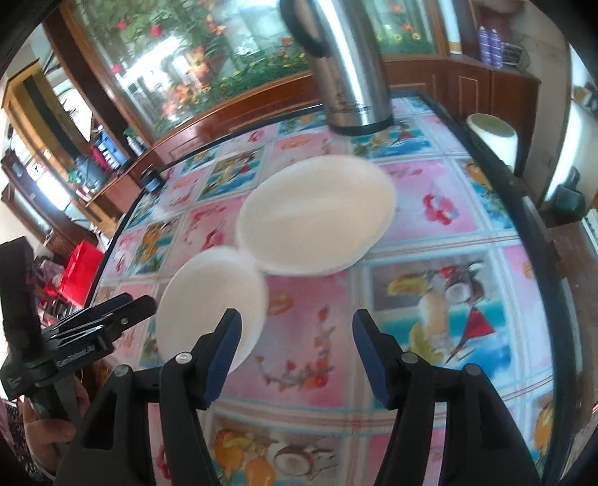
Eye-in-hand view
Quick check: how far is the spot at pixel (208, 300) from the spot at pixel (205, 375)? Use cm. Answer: 17.6 cm.
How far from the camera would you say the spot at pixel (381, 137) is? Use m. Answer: 0.319 m.
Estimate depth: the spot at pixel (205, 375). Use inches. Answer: 2.7 in.
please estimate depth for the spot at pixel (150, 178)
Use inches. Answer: 19.5 in.
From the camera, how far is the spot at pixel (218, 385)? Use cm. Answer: 7.3 cm.
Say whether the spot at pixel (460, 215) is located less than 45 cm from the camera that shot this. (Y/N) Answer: Y.
